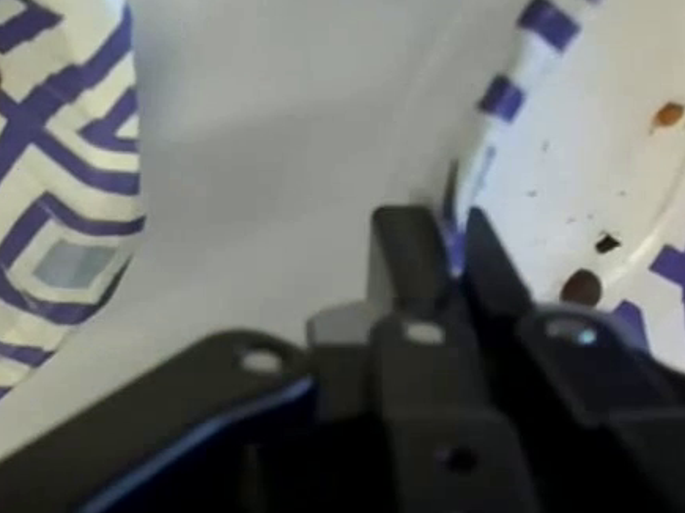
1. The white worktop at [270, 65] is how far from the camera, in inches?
9.9
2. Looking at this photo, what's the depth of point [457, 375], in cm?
12.3
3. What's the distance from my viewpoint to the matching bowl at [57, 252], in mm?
231
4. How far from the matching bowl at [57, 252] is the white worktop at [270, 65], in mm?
62
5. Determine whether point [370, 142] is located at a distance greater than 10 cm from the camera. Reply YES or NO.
YES.
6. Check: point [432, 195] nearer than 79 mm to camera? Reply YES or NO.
NO.
